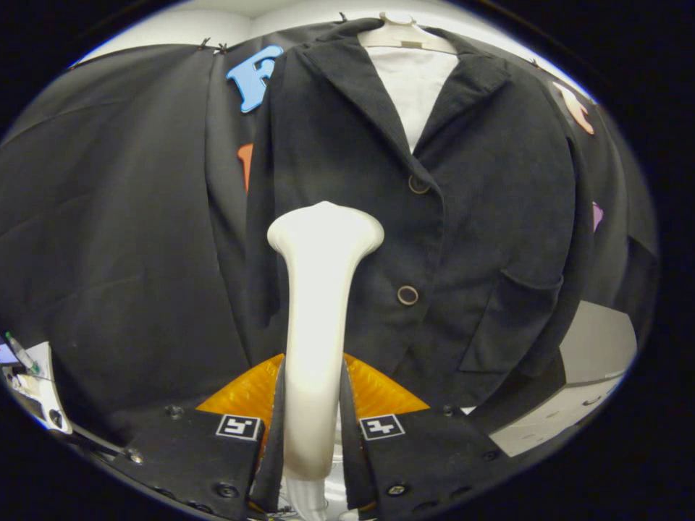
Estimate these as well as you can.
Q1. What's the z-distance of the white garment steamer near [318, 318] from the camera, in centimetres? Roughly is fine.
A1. 12 centimetres

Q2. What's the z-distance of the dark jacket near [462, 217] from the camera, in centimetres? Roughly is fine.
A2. 19 centimetres

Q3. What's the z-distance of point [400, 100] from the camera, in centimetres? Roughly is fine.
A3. 18 centimetres

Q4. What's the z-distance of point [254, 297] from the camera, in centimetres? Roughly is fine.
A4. 31 centimetres

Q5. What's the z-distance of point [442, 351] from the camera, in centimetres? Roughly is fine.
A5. 23 centimetres

